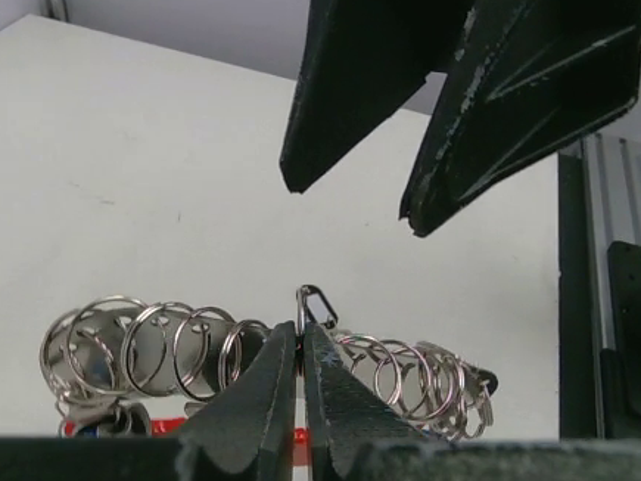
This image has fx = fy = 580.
I want to know how far the spot at pixel (264, 444) is from the camera. I need it in inches. Answer in a sentence.

The depth is 2.9 in.

Need depth of the spot at pixel (226, 202) from the camera. I need it in inches. Tell me briefly.

Around 21.4 in.

does the spot at pixel (373, 90) sit closer to the lens than the spot at pixel (597, 45) does

no

From where this photo was taken, how far away is the spot at pixel (563, 301), in inches? Tell me briefly.

Roughly 20.0 in from the viewpoint.

Judging from the image, how far is the spot at pixel (373, 90) from the spot at pixel (226, 202), in inches? Tell me briefly.

Approximately 14.4 in.

Report the depth value at the spot at pixel (395, 304). I need it in inches. Tell me briefly.

Estimated at 18.9 in.

Please tell me the depth of the spot at pixel (296, 288) as seen from the camera. I need it in inches. Tell me briefly.

18.8 in.

